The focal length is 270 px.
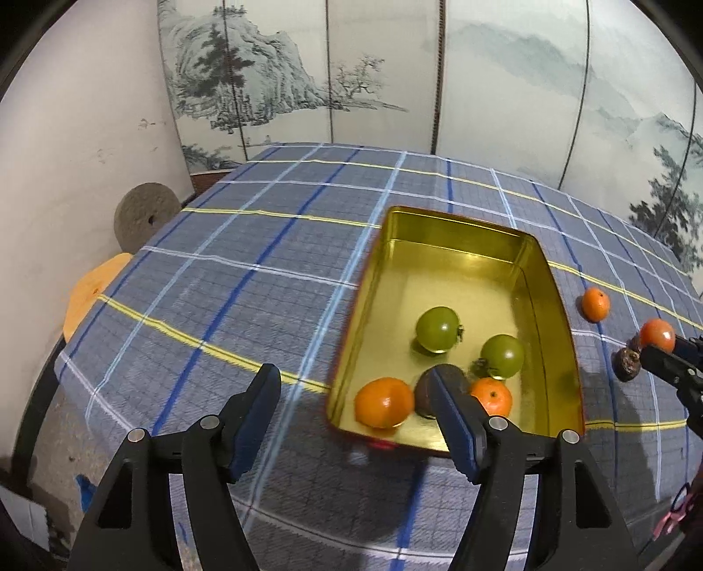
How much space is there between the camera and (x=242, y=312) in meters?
0.25

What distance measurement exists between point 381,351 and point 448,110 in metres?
0.86

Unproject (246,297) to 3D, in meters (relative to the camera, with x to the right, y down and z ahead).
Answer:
(-0.109, 0.000, 0.264)

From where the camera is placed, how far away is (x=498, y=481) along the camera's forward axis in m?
0.05

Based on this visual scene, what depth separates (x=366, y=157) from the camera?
1.719 ft

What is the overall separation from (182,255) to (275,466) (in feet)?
0.97

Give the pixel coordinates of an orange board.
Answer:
[92,289]

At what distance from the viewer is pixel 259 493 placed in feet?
0.47

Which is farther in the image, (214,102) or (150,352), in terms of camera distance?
(214,102)

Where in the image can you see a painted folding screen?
[307,66]

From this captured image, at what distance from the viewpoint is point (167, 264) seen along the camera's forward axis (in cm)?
30.5

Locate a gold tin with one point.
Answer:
(364, 307)

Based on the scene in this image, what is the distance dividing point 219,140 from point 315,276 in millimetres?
1406

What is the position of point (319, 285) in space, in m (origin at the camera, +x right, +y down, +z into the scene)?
(-0.033, -0.012, 0.272)

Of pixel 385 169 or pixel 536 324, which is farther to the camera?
pixel 385 169

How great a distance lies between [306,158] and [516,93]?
0.71 metres

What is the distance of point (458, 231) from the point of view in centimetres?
28.1

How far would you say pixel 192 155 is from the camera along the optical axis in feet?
4.19

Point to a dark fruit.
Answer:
(424,388)

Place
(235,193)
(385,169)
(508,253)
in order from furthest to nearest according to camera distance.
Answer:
(385,169), (235,193), (508,253)

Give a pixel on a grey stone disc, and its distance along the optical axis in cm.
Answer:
(143, 219), 112.7 cm

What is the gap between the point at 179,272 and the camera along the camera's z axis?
0.29m
